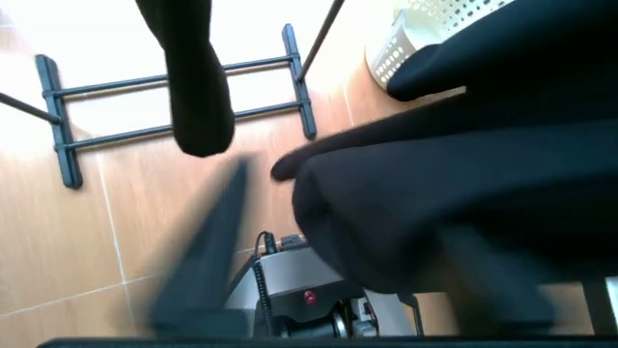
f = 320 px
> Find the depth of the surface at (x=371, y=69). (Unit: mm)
1111 mm
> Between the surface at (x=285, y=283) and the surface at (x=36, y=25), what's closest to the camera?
The surface at (x=285, y=283)
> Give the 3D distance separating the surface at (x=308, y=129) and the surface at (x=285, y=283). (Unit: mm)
507 mm
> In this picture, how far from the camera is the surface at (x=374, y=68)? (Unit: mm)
1082 mm
